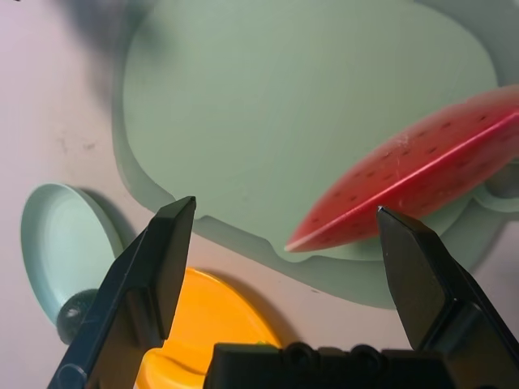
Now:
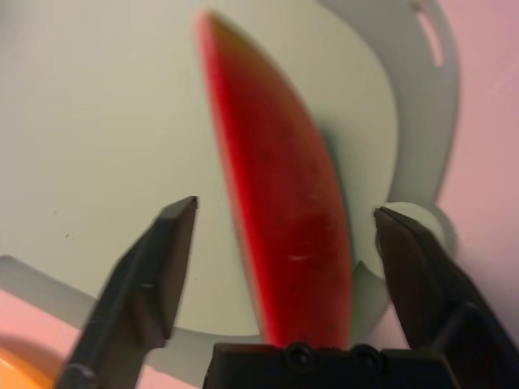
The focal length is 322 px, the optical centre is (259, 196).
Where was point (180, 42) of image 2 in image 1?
[310, 52]
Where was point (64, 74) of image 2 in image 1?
[230, 89]
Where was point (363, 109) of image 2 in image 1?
[461, 77]
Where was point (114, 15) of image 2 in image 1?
[262, 42]
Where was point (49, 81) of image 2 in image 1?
[220, 96]
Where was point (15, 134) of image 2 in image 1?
[201, 135]
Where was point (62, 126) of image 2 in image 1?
[232, 124]
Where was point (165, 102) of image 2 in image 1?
[303, 97]
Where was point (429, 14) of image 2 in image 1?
out of view
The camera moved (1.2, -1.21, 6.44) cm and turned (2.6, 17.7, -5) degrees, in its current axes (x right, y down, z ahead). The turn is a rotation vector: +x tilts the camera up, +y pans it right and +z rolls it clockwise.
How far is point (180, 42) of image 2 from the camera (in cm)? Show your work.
In image 1: (310, 52)
Lens distortion: small
Corrected for the turn = (310, 52) rotated by (-2.6, -17.7, 5) degrees = (221, 71)
Disparity in x = 221 − 180 = 41 px
Pixels from centre = 221 − 259 = -38 px
Depth = (focal length × move right − pixels from centre × move ahead) / disparity = (322 × 1.2 − (-38) × 6.44) / 41 = (386.4 − (-244.72)) / 41 = 631.12 / 41 = 15.4 cm
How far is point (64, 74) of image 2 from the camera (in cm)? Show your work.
In image 1: (230, 89)
Lens distortion: small
Corrected for the turn = (230, 89) rotated by (-2.6, -17.7, 5) degrees = (135, 91)
Disparity in x = 135 − 64 = 71 px
Pixels from centre = 135 − 259 = -124 px
Depth = (focal length × move right − pixels from centre × move ahead) / disparity = (322 × 1.2 − (-124) × 6.44) / 71 = (386.4 − (-798.56)) / 71 = 1184.96 / 71 = 16.7 cm
